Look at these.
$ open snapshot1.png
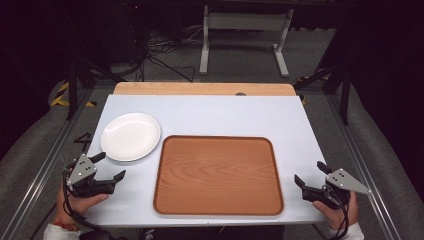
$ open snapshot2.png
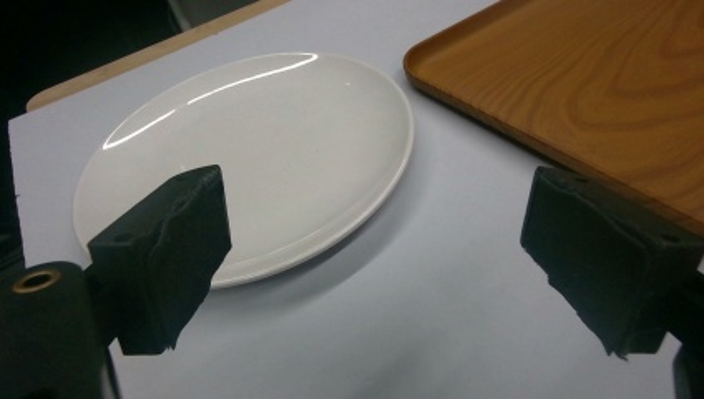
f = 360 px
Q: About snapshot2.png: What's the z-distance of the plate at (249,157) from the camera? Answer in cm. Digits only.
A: 22.8
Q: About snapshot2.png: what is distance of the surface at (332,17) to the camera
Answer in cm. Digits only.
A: 35.8
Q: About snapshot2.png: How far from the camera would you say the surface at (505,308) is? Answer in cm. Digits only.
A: 14.1
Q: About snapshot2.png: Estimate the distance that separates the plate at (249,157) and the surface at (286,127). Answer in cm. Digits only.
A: 3.4
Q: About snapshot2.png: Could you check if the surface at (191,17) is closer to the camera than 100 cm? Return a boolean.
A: False
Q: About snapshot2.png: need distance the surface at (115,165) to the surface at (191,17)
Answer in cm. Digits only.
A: 150.8
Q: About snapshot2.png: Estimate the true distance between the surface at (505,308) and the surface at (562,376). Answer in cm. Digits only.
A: 2.8
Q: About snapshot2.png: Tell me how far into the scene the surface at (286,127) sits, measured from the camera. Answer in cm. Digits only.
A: 24.4
